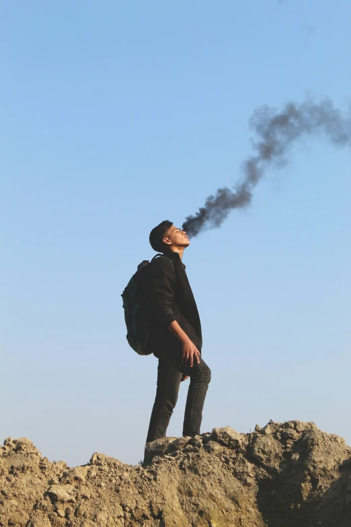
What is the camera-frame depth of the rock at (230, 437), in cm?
575.8
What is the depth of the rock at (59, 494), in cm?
528.1
